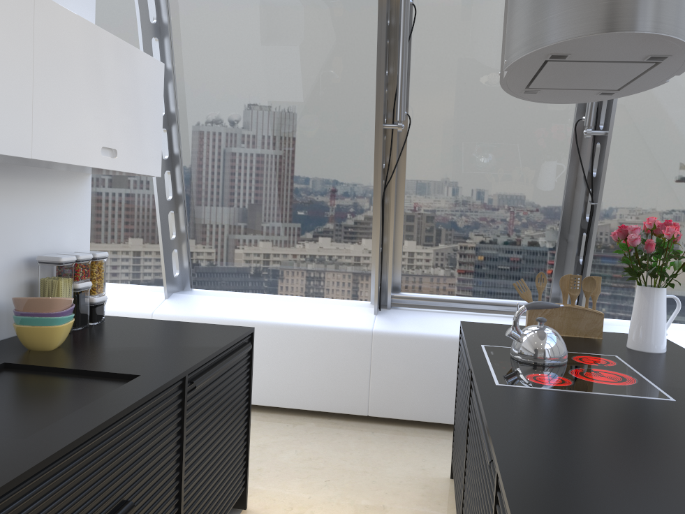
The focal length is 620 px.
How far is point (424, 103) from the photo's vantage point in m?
4.05

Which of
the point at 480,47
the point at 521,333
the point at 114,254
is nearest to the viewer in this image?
the point at 521,333

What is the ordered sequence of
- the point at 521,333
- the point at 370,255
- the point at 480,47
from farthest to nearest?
the point at 370,255 → the point at 480,47 → the point at 521,333

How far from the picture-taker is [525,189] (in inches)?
163

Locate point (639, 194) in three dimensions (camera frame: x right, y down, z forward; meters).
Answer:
(1.93, -0.41, 4.03)

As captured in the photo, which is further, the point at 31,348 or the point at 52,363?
the point at 31,348

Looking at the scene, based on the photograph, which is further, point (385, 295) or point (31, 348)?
point (385, 295)

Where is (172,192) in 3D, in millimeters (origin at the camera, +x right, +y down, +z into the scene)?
(-1229, -466, 4462)

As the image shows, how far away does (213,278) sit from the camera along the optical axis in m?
4.74

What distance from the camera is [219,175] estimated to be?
4.44m

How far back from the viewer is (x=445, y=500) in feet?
10.1

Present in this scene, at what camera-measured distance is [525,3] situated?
6.61 feet

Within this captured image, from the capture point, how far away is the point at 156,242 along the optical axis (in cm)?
471

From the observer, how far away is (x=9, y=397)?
174cm

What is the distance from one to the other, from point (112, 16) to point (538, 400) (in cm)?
374

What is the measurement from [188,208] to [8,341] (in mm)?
2354

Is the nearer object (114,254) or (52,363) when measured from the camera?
(52,363)

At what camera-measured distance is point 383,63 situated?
3703mm

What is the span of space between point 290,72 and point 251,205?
38.5 inches

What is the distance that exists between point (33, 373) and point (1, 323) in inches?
19.4

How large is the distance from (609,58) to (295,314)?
110 inches

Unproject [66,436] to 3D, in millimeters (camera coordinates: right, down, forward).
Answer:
(-638, 414, 1434)

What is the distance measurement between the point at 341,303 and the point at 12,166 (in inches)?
102
